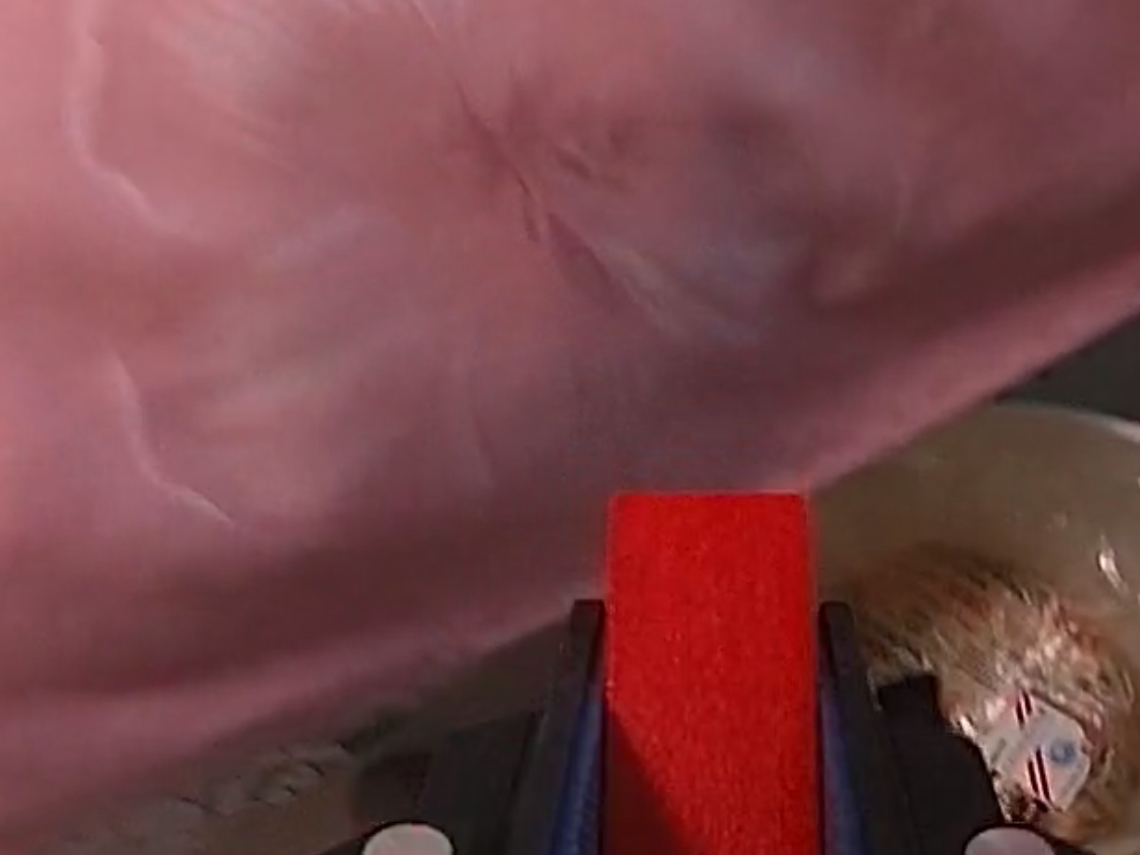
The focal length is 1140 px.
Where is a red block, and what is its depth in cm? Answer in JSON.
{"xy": [712, 674], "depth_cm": 10.2}
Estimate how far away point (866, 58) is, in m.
0.177
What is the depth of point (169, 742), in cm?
21.5
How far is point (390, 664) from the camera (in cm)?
23.9
